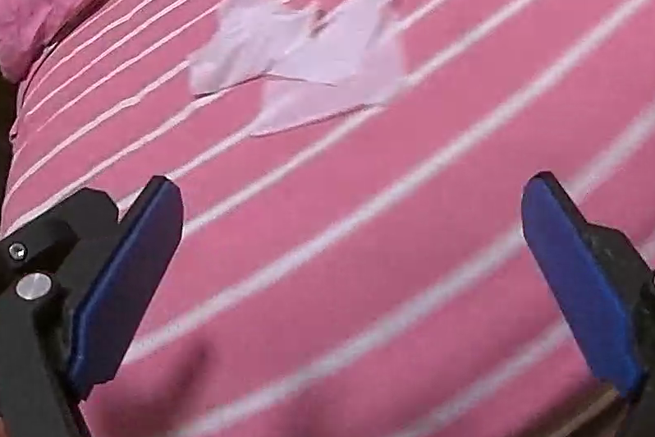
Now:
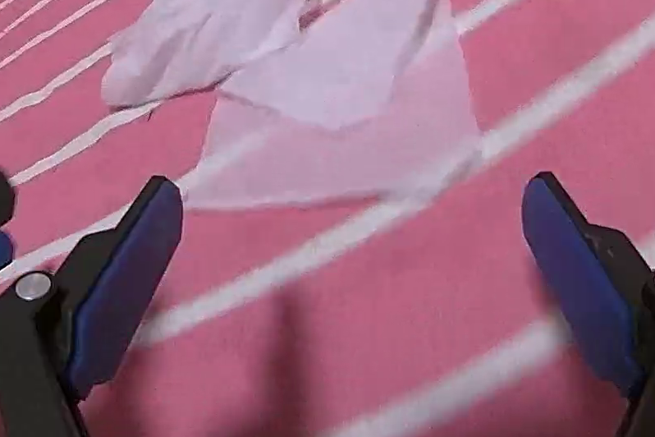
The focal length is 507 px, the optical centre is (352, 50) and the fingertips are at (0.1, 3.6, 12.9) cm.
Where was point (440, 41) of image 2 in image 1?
[390, 34]
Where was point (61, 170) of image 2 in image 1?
[164, 137]
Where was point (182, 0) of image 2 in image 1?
[239, 26]
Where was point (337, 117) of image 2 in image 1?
[336, 77]
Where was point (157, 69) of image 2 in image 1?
[226, 68]
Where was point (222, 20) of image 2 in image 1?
[266, 36]
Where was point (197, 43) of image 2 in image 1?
[251, 50]
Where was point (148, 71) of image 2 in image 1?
[221, 70]
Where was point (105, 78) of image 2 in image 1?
[191, 78]
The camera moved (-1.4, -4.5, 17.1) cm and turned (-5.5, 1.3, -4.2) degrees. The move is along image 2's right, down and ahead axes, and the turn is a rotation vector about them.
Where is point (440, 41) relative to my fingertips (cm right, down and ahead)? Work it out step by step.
Match in image 1: (390, 34)
Lens distortion: small
Without the rotation = (390, 34) rotated by (5.5, -1.3, 4.2) degrees = (382, -12)
Disparity in x = 382 − 440 = -58 px
Pixels from centre = 382 − 352 = 30 px
Depth = (focal length × move right − pixels from centre × move ahead) ÷ disparity = (507 × (-1.4) − 30 × 17.1) ÷ (-58) = (-709.8 − 513) ÷ (-58) = -1222.8 ÷ (-58) = 21.1 cm
Right of the camera = (x − centre x) × depth ÷ focal length = (440 − 352) × 21.1 ÷ 507 = 3.7 cm
Down from the camera = (y − centre y) × depth ÷ focal length = (41 − 50) × 21.1 ÷ 507 = -0.4 cm
Offset = (right, down, depth) − fingertips = (3.7, -0.4, 21.1) − (0.1, 3.6, 12.9) = (3.6, -4.0, 8.2) cm
Would the fingertips close on that exact spot? no
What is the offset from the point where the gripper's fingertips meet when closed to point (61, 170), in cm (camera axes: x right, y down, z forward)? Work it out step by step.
Match in image 1: (164, 137)
Lens distortion: too large to triangulate
Depth by eye ≈ 24.2 cm
Right of the camera ≈ -16.1 cm
Down from the camera ≈ 6.6 cm
Offset = (right, down, depth) − fingertips = (-16.1, 6.6, 24.2) − (0.1, 3.6, 12.9) = (-16.2, 3.0, 11.3) cm
Would the fingertips close on that exact spot? no
